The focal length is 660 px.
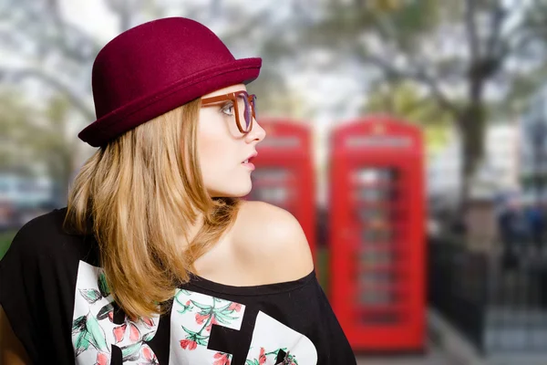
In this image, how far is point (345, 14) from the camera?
5887 millimetres

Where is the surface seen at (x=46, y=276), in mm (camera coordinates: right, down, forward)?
(-319, 131, 931)

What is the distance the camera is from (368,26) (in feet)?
19.5

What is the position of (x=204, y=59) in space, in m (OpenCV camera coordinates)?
(-0.09, -0.16, 0.86)

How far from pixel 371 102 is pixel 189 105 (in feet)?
16.9

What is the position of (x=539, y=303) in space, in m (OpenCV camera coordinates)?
(2.18, 0.99, 5.46)

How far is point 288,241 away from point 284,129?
3679 millimetres

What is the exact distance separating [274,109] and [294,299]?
503cm

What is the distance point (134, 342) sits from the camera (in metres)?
0.90

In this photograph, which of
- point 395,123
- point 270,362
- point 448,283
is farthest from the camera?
point 448,283

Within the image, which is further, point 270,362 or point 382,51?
point 382,51

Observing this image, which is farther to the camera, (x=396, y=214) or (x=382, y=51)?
(x=382, y=51)

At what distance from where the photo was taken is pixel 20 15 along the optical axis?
5812mm

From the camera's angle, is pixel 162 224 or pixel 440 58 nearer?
pixel 162 224

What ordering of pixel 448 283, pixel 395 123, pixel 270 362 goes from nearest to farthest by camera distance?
pixel 270 362 → pixel 395 123 → pixel 448 283

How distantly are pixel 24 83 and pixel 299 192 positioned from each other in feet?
9.29

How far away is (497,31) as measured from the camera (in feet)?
19.6

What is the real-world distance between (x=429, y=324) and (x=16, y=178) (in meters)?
3.74

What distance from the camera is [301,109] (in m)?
5.85

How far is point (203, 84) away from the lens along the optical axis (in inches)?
33.6

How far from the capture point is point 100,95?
36.2 inches

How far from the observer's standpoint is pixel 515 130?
6.00 m

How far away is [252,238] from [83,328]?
0.27m
